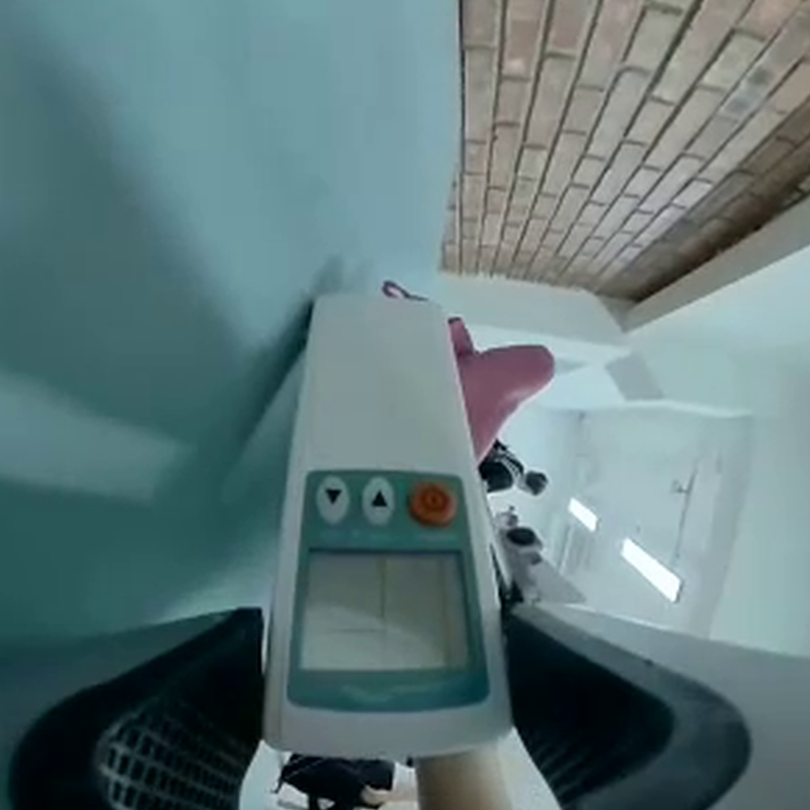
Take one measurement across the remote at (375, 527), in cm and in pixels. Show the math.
Physical span ≈ 5.0 cm
Opposite edges: (282, 527), (491, 527)
Span in the image = 491 − 282 = 209 px
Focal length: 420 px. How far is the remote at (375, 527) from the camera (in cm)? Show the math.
Distance from the camera = focal length × physical span ÷ span in the image = 420 × 5.0 ÷ 209 = 10.0 cm
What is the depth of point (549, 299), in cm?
147.1
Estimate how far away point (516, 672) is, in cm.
8.0
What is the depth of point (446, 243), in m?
1.268
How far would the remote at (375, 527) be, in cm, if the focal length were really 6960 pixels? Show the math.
Distance from the camera = focal length × physical span ÷ span in the image = 6960 × 5.0 ÷ 209 = 166.5 cm
